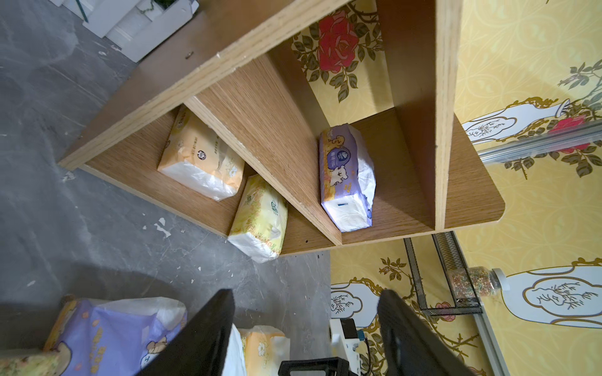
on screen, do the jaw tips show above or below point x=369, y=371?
above
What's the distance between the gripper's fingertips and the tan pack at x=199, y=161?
21.7 centimetres
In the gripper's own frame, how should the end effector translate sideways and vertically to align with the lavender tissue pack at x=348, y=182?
6.2 centimetres right and 4.1 centimetres down
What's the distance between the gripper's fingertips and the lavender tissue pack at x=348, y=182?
20.6 centimetres
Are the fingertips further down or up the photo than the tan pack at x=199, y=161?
down
